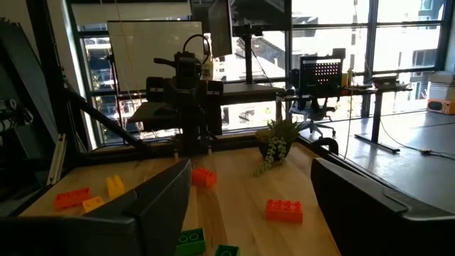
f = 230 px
Which way, left or right in the camera's view, would the green block at pixel (192, 239) move if kicked on the side turned toward the red-orange block at pixel (283, 210)?
Left.

If the image were rotated 180 degrees, which side of the red-orange block at pixel (283, 210) would the green block at pixel (192, 239) be on, left or right?
Right.

